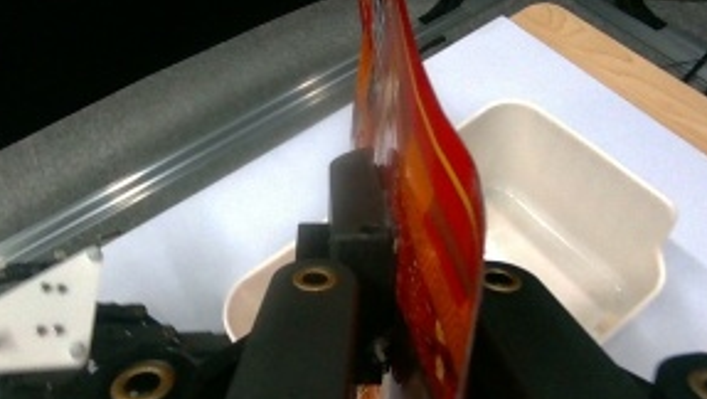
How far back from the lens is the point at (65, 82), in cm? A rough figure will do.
About 113 cm.
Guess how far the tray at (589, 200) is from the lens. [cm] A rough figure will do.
About 35 cm.
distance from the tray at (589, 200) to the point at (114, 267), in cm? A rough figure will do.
About 36 cm.
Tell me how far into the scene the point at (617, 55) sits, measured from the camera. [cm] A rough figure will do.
About 51 cm.
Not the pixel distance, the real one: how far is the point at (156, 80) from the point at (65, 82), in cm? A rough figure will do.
About 33 cm.
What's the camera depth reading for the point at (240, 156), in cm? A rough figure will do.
About 131 cm.
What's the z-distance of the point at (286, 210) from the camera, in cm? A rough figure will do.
About 44 cm.
